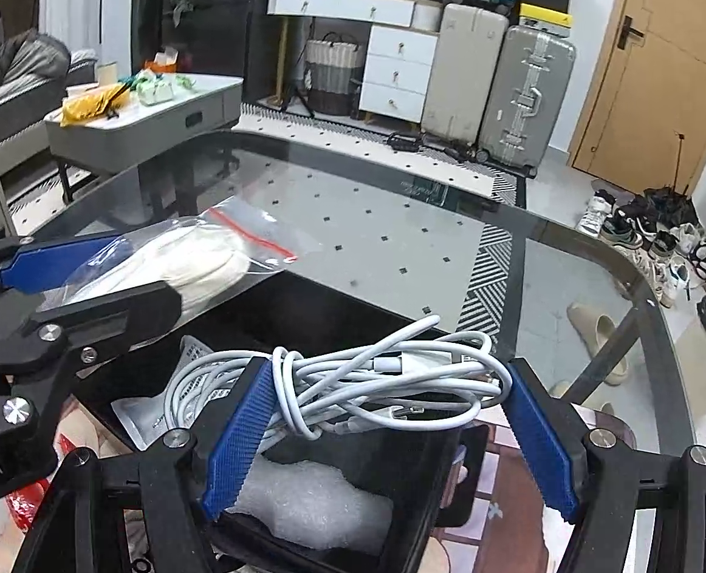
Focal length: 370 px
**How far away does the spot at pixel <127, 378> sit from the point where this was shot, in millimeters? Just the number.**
183

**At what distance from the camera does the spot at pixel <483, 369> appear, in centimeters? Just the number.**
10.1

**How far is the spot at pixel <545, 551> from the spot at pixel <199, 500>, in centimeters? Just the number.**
19.3

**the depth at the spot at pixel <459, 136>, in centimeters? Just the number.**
172.3

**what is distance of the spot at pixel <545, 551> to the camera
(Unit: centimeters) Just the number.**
15.0

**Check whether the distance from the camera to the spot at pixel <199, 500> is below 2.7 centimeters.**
No

